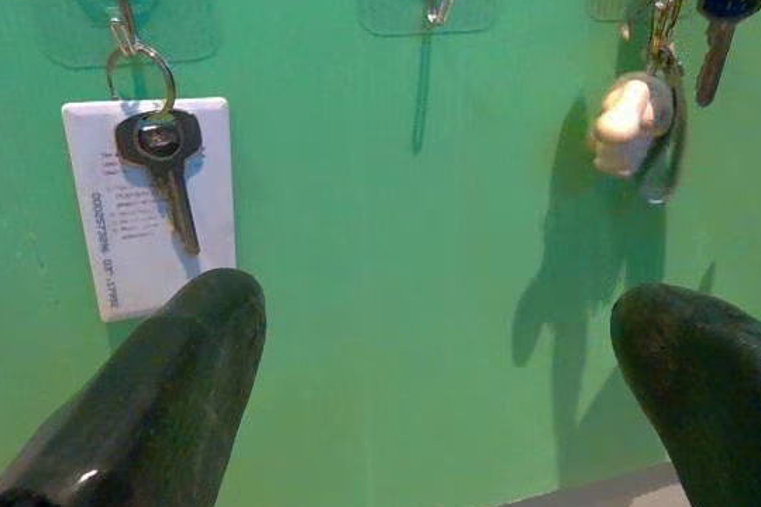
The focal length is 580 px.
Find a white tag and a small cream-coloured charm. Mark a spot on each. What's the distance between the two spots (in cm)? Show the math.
White tag: pixel (140, 262), depth ~ 21.5 cm
Small cream-coloured charm: pixel (639, 106), depth ~ 21.6 cm
Gap in the image plane ~ 19.6 cm
Depth gap = 21.6 - 21.5 = 0.1 cm
Total distance = sqrt(gap in the image plane**2 + depth gap**2) = sqrt(19.6**2 + 0.1**2) = 19.6 cm
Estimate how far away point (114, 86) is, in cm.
19.0
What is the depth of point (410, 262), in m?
0.26
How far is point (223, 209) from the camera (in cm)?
21.7
